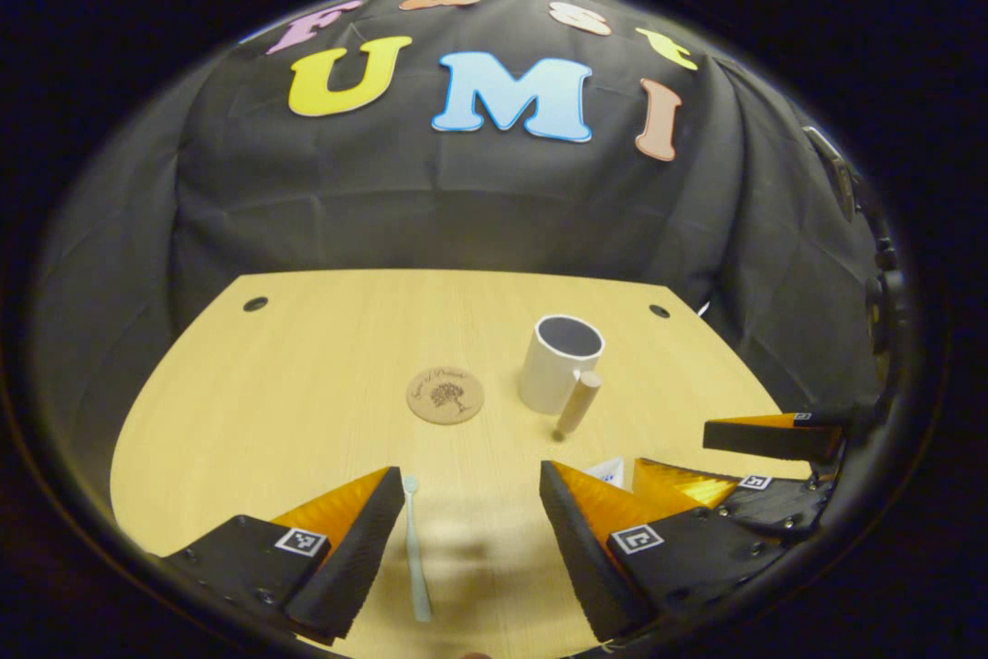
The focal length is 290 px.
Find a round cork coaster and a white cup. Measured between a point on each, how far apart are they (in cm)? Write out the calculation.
Round cork coaster: pixel (445, 392), depth ≈ 40.0 cm
White cup: pixel (567, 344), depth ≈ 38.2 cm
Gap in the image plane ≈ 18.2 cm
Depth gap = 40.0 - 38.2 = 1.8 cm
Total distance = sqrt(gap in the image plane^2 + depth gap^2) = sqrt(18.2^2 + 1.8^2) = 18.3 cm
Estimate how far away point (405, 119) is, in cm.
52.6
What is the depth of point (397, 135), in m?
0.554
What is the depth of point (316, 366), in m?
0.416
